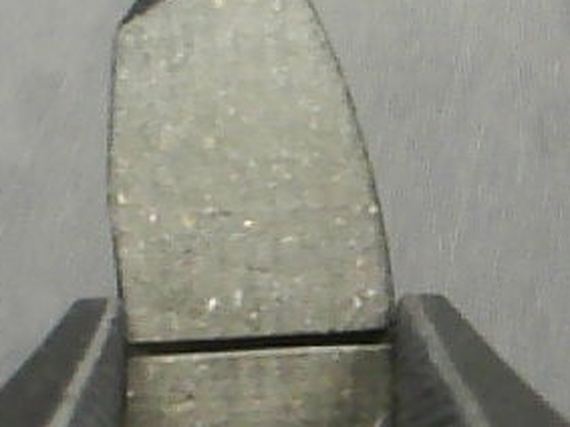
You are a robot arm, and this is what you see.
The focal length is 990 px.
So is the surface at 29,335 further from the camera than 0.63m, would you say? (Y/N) N
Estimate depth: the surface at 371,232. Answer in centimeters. 11.8
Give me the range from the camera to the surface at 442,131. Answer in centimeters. 30.5
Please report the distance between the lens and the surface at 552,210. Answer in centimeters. 29.2
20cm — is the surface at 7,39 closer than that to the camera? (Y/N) N
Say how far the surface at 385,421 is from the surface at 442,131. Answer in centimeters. 19.7
